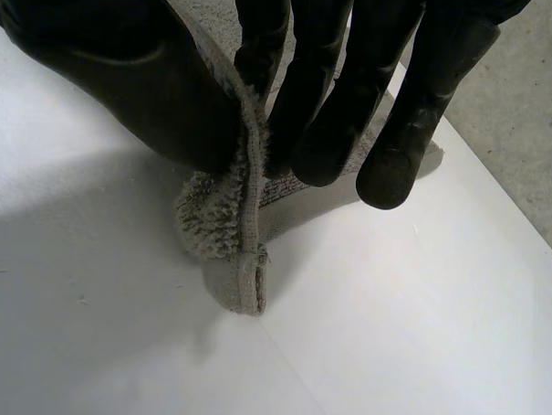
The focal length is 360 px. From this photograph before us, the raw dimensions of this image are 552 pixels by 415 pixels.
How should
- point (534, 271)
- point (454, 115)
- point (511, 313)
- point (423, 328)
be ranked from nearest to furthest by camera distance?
point (423, 328), point (511, 313), point (534, 271), point (454, 115)

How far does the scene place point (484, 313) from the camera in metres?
0.293

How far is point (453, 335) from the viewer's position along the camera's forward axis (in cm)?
25.4

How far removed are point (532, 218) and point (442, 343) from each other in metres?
0.434

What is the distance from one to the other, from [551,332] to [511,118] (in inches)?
12.47

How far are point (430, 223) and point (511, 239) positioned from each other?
20.7 centimetres

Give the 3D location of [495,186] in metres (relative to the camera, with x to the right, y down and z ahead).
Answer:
(0.331, -0.031, 0.543)

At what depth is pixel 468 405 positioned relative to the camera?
0.228 m

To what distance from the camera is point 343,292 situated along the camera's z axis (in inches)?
8.41

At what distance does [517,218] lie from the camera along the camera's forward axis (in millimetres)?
520

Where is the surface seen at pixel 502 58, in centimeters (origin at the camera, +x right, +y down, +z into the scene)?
(32.4, -21.2, 51.5)

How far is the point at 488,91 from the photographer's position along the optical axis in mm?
536

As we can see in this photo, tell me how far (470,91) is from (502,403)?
45.5 cm

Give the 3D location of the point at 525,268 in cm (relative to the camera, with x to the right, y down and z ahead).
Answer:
(28.8, 7.0, 41.7)

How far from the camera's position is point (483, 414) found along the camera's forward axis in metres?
0.232

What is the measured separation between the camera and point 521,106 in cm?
52.1

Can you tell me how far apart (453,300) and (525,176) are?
383 mm

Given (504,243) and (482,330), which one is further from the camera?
(504,243)

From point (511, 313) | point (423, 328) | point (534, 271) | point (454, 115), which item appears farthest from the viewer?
point (454, 115)

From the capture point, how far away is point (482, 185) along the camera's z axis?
500mm

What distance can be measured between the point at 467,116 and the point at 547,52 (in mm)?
122

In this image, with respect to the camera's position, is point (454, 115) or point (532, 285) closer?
point (532, 285)

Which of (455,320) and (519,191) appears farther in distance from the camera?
(519,191)
